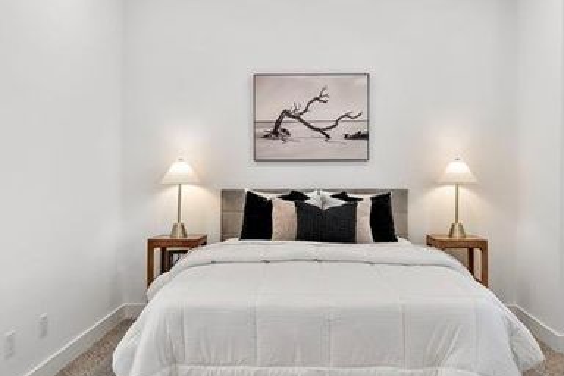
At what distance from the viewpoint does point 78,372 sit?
3.69 m

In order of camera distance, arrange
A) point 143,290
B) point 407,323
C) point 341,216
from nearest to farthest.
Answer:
point 407,323 < point 341,216 < point 143,290

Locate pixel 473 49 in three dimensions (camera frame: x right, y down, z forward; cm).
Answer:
(149, -108, 470)

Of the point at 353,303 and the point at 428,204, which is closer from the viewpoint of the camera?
the point at 353,303

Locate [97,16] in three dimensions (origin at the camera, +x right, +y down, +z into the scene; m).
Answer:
(-1.25, -1.17, 4.26)

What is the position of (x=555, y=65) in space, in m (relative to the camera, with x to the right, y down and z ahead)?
(1.79, -0.80, 3.94)

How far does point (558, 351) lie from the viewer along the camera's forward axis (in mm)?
3902

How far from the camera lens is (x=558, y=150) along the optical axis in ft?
12.8

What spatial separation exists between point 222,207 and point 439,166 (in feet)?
5.58

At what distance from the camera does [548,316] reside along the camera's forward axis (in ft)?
13.4

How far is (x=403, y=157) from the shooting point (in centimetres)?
475

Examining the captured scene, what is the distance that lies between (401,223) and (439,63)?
1272mm

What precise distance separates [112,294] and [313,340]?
2641 mm

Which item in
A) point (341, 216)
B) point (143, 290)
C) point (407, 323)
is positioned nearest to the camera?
point (407, 323)

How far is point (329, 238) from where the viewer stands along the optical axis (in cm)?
410

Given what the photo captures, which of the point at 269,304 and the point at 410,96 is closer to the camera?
the point at 269,304

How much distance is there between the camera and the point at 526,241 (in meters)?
4.46

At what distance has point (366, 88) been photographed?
15.5ft

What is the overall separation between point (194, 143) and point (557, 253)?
2719 millimetres

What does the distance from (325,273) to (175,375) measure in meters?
0.92

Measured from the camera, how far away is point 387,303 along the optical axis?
2.46 metres

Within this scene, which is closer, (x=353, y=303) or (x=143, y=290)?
(x=353, y=303)

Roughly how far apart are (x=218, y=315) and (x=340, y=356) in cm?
49
